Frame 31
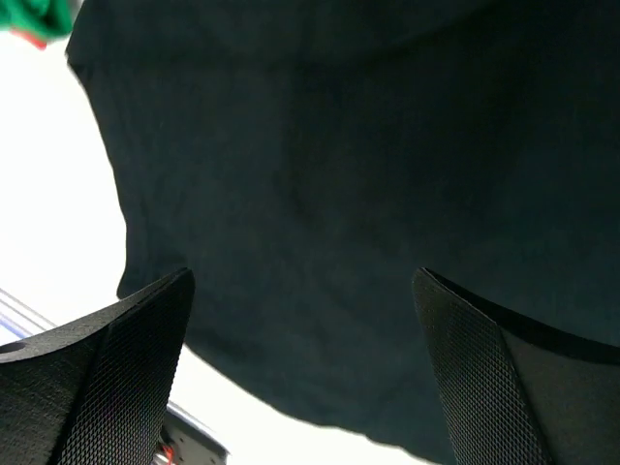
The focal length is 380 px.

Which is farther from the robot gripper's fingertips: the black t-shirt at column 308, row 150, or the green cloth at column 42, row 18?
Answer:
the green cloth
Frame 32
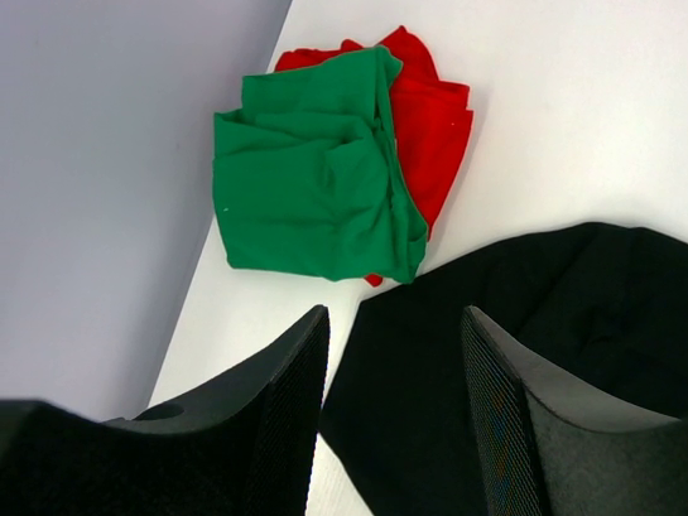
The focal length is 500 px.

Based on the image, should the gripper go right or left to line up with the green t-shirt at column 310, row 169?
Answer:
left
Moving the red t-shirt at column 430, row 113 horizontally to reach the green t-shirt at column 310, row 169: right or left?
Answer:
left
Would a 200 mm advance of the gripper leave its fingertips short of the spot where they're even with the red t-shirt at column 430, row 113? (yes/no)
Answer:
yes
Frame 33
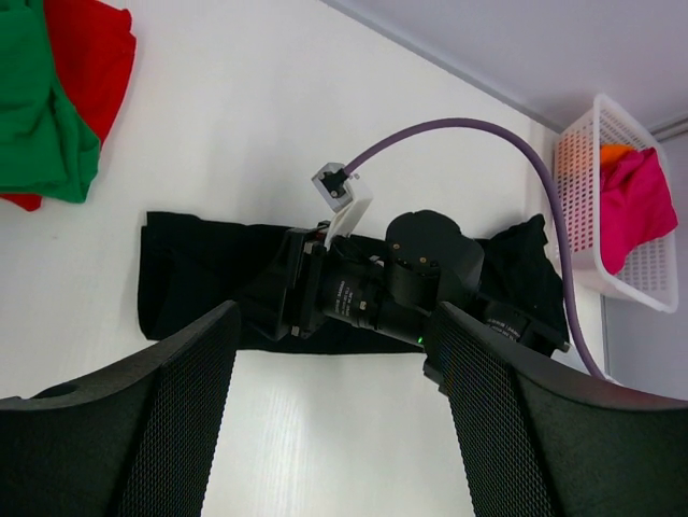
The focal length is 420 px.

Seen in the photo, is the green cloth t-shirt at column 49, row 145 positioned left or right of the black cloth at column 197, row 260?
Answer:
left
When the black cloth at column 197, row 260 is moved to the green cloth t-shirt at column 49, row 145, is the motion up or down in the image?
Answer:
up
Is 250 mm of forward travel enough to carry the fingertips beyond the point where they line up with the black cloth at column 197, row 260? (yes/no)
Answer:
yes
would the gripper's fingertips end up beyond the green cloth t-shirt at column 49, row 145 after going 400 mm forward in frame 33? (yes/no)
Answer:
yes
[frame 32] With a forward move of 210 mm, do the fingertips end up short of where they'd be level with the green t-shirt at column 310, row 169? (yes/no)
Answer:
yes
